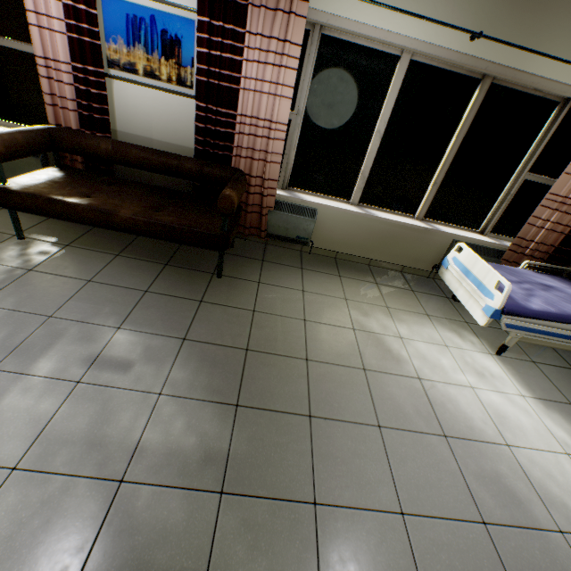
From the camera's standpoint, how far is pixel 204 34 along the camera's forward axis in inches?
104

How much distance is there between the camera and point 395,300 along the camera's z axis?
3.47 meters

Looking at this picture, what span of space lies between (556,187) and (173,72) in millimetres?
4489

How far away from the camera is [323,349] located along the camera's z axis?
2.51 metres

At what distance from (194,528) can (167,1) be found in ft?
13.2

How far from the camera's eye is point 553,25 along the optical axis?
268 cm

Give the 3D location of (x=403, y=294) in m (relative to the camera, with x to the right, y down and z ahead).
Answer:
(1.50, 0.12, 3.62)

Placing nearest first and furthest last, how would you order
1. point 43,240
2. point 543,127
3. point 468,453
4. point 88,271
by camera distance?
point 468,453 < point 88,271 < point 43,240 < point 543,127

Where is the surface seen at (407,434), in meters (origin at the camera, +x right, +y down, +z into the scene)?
(0.85, 1.04, 1.99)

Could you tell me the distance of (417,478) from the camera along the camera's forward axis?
5.77ft

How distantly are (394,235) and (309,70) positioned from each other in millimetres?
2185

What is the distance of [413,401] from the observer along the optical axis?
2.25 meters

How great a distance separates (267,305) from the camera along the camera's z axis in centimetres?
284

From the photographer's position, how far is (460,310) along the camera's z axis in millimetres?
3604

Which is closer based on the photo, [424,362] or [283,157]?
[424,362]

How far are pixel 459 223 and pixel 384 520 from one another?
372 cm

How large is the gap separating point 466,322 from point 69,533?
382 centimetres

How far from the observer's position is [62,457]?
1457 millimetres

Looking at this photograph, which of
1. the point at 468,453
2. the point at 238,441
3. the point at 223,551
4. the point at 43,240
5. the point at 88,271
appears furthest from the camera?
the point at 43,240

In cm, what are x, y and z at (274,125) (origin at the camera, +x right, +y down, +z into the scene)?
(-12, -169, 302)

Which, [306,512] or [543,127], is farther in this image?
[543,127]

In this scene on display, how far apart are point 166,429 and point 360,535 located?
1187 millimetres

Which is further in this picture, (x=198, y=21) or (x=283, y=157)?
(x=283, y=157)
